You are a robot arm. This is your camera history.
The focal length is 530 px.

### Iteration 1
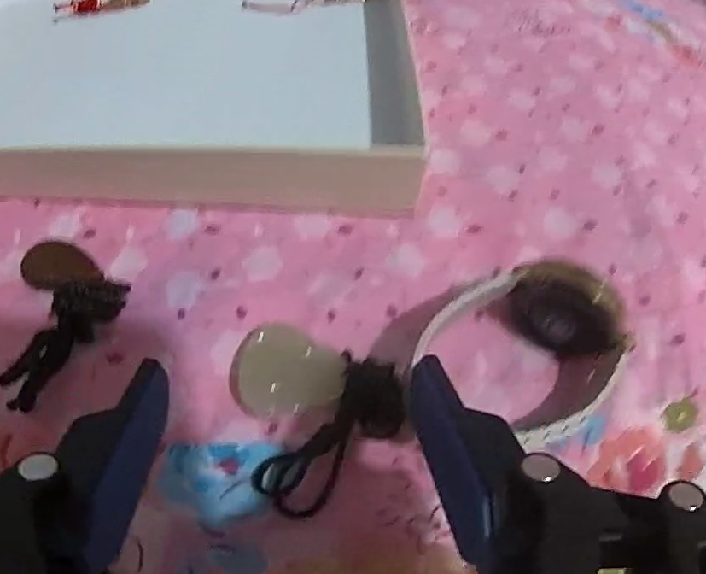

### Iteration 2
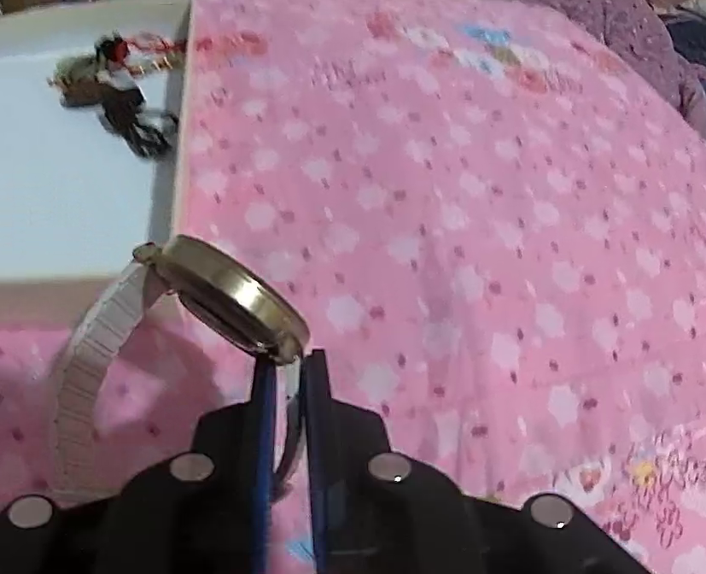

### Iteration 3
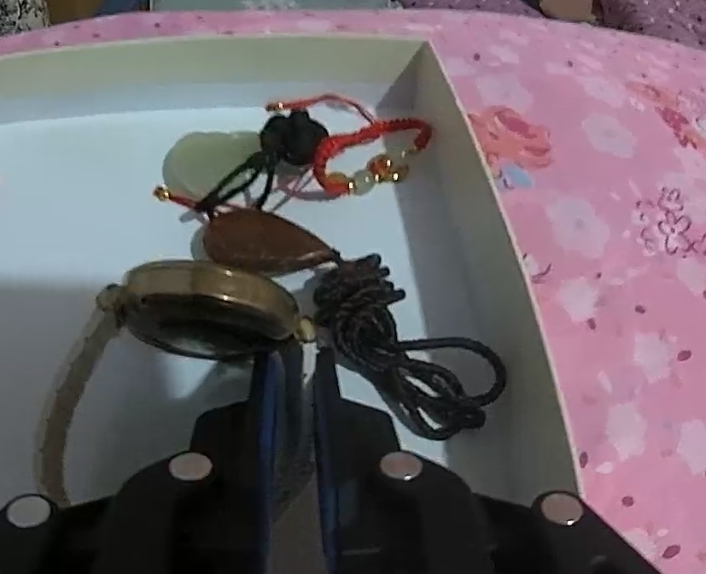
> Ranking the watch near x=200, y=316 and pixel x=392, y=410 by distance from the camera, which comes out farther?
pixel x=392, y=410
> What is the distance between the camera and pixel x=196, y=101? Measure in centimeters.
20.1
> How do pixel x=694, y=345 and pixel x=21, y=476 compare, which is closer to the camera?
pixel x=21, y=476
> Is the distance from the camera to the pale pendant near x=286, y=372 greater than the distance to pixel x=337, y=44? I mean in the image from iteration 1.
no
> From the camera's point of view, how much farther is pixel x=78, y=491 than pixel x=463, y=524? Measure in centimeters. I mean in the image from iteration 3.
4.9
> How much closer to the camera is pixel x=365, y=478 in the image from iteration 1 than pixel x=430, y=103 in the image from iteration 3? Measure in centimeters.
3.2
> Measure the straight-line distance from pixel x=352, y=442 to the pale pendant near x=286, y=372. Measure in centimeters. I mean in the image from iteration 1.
3.2
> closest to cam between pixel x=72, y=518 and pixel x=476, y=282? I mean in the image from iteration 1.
pixel x=72, y=518
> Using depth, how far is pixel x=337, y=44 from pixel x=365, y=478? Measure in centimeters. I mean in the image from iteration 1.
24.5
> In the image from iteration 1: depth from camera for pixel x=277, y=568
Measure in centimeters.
14.2
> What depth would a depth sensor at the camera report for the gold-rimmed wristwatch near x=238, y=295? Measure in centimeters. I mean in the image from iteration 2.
10.5
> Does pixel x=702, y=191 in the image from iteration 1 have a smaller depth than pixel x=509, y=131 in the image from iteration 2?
yes
